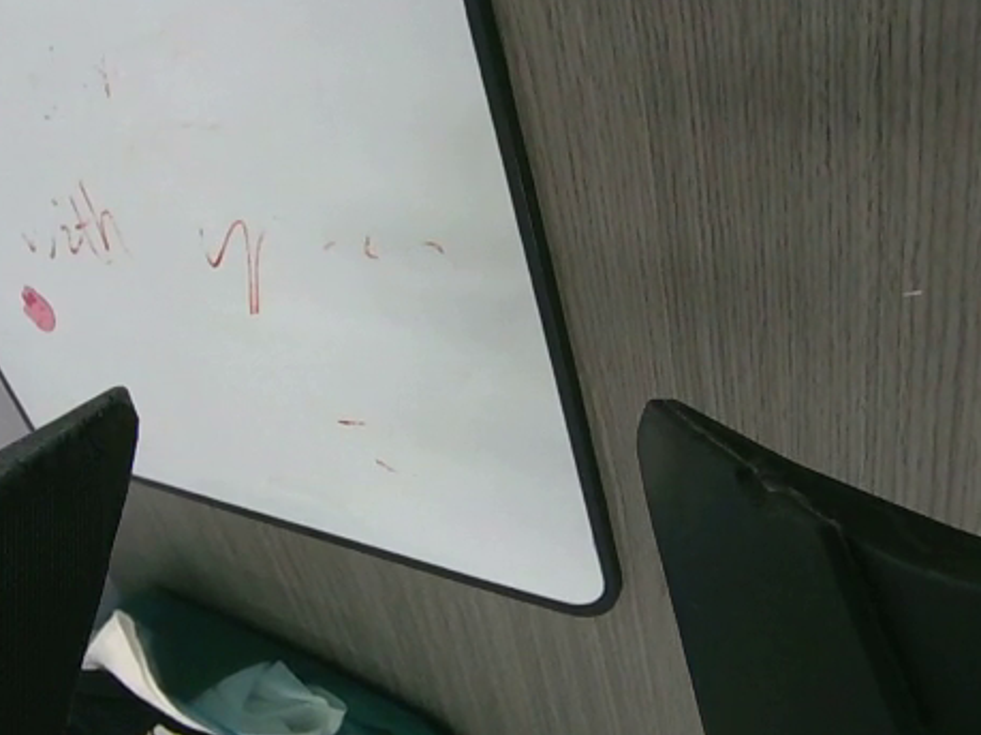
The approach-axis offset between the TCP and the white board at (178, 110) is 0.170 metres.
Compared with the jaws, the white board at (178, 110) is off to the left.
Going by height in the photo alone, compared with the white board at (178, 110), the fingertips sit lower.
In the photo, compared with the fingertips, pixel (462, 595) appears lower.
